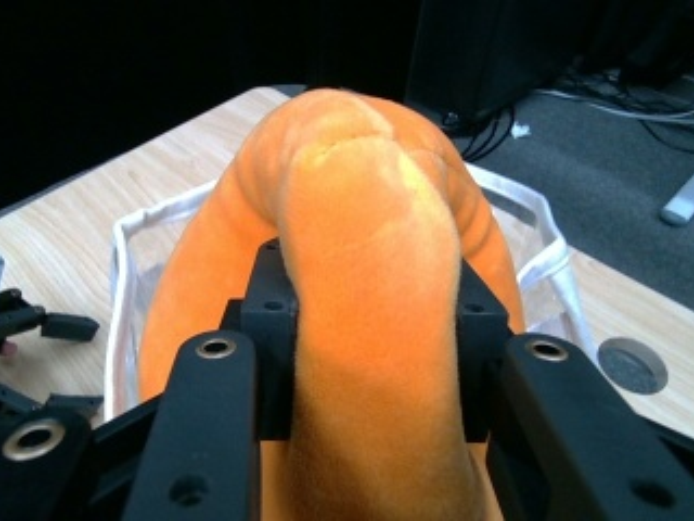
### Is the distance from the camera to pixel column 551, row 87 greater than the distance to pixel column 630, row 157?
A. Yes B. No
A

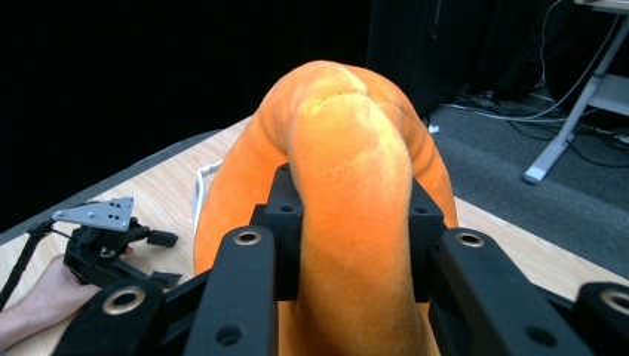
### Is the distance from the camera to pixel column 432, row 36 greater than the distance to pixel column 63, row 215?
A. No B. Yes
B

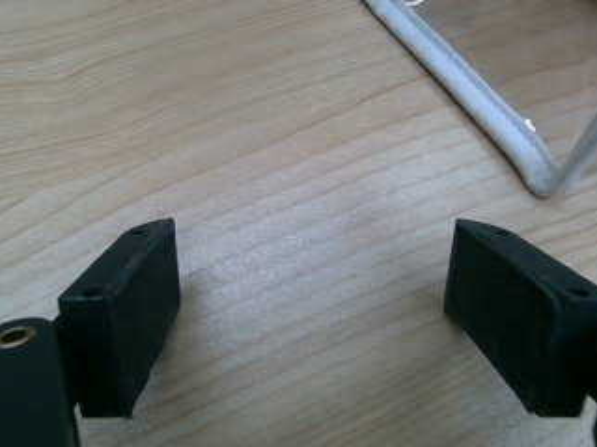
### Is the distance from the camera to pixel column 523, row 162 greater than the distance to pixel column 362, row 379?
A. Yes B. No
A

